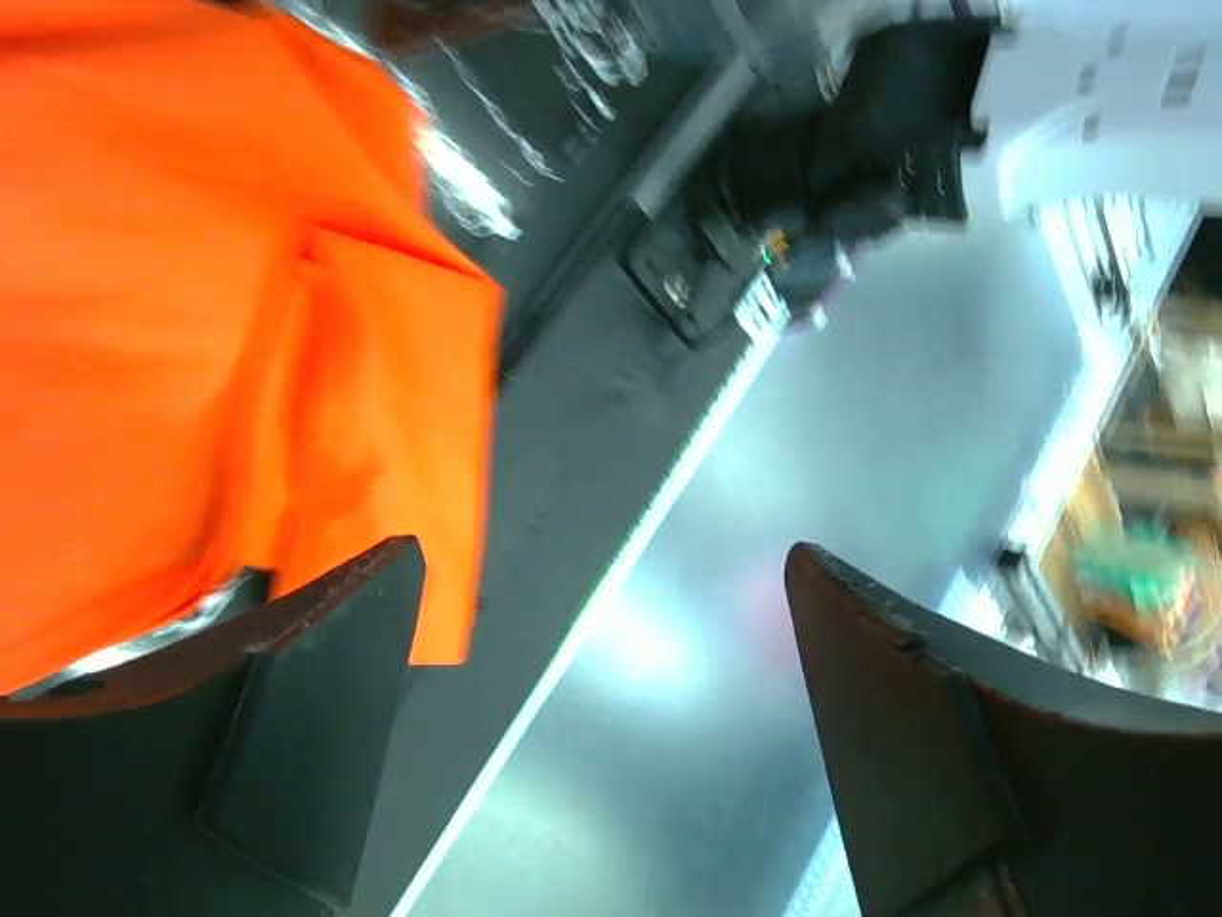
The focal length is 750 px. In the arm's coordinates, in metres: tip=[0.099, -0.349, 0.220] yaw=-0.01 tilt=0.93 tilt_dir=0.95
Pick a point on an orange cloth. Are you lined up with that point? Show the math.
Orange cloth: at (249, 342)
Going straight down, the gripper lands at: (318, 456)
Gap right in the picture ≈ -0.021 m
Gap up in the picture ≈ 0.045 m
Picture right, in the arm's axes = (cos(yaw), sin(yaw)) = (cos(-0.01), sin(-0.01)) = (1.000, -0.010)
Picture up, in the arm's axes = (-sin(yaw), cos(yaw)) = (0.010, 1.000)
Move = gap right · picture right + gap up · picture up = -0.021 · (1.000, -0.010) + 0.045 · (0.010, 1.000) = (-0.021, 0.045) m
New position = tip + move = (0.099, -0.349) + (-0.021, 0.045) = (0.078, -0.304) m
Length of the move = √((-0.021)² + 0.045²) = 0.050 m
Lined up (within 0.02 m)? 0.050 ≥ 0.02, so no
